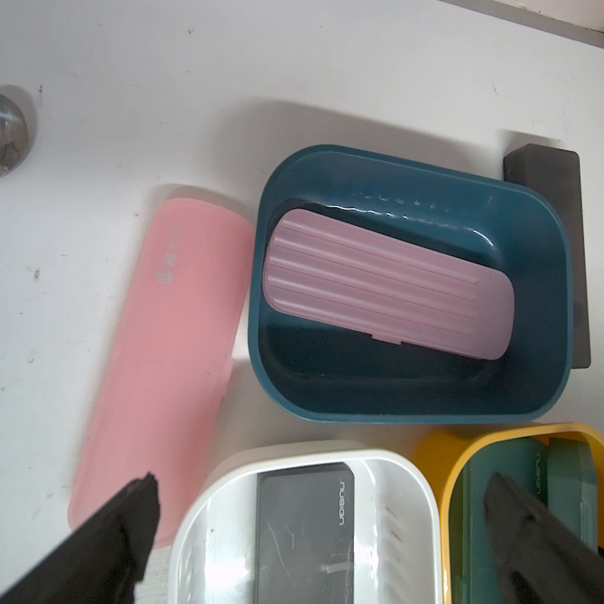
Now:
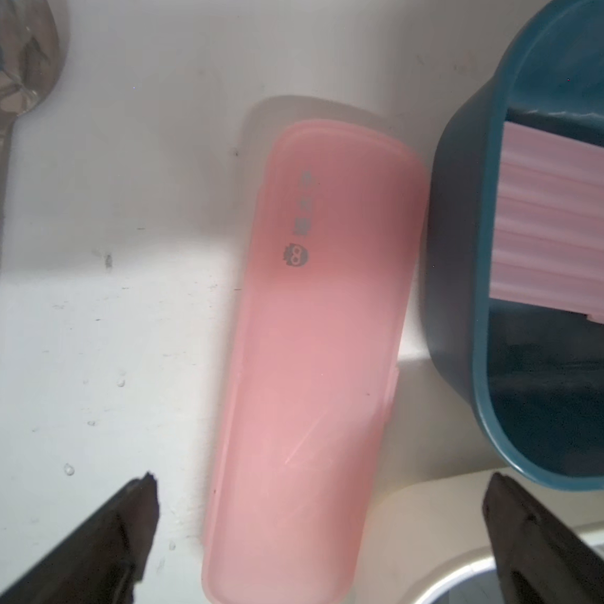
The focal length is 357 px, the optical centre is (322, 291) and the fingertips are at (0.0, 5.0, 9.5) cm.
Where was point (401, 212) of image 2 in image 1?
[238, 257]
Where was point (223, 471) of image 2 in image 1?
[96, 425]
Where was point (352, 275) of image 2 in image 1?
[202, 293]
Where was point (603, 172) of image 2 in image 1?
[359, 241]
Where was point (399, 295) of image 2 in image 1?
[234, 310]
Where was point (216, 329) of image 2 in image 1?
[107, 326]
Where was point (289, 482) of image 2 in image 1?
[145, 436]
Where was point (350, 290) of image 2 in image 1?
[199, 302]
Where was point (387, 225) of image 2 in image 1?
[228, 264]
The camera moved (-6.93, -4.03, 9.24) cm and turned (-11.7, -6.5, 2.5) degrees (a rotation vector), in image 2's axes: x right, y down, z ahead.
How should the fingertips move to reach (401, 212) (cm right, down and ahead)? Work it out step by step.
In image 1: (238, 257)
Lens distortion: small
Without the rotation = (238, 257) rotated by (11.7, 6.5, -2.5) degrees = (274, 185)
Disparity in x = 274 − 401 = -127 px
Pixels from centre = 274 − 322 = -48 px
Depth = (focal length × move right − pixels from centre × move ahead) / disparity = (357 × (-6.93) − (-48) × 9.24) / (-127) = (-2474.01 − (-443.52)) / (-127) = -2030.49 / (-127) = 16.0 cm
Right of the camera ≈ 3.6 cm
Down from the camera ≈ -3.3 cm
Offset = (right, down, depth) − fingertips = (3.6, -3.3, 16.0) − (0.0, 5.0, 9.5) = (3.6, -8.3, 6.5) cm
Would the fingertips close on that exact spot? no
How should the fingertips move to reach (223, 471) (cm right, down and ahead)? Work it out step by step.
In image 1: (96, 425)
Lens distortion: small
Without the rotation = (96, 425) rotated by (11.7, 6.5, -2.5) degrees = (163, 349)
Disparity in y = 349 − 471 = -122 px
Pixels from centre = 349 − 291 = 58 px
Depth = (focal length × move down − pixels from centre × move ahead) / disparity = (357 × (-4.03) − 58 × 9.24) / (-122) = (-1438.71 − 535.92) / (-122) = -1974.63 / (-122) = 16.2 cm
Right of the camera ≈ -4.5 cm
Down from the camera ≈ 7.7 cm
Offset = (right, down, depth) − fingertips = (-4.5, 7.7, 16.2) − (0.0, 5.0, 9.5) = (-4.5, 2.7, 6.7) cm
Would the fingertips close on that exact spot? no
